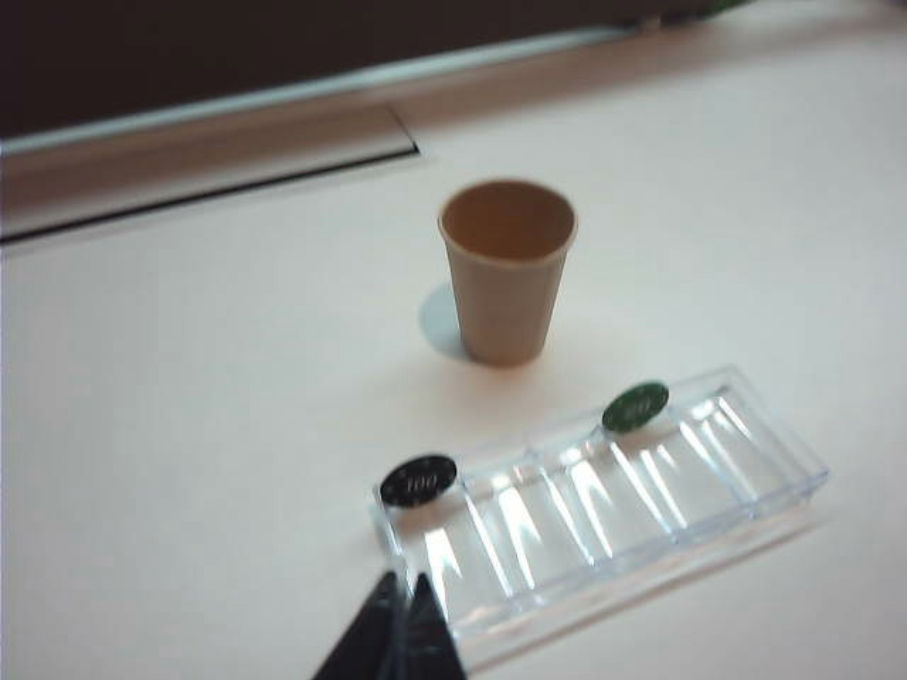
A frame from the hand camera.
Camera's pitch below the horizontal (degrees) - 47 deg
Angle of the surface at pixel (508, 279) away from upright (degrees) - 10 deg
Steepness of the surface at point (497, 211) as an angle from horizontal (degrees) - 69 deg
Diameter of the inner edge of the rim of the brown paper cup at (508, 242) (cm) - 6.7 centimetres
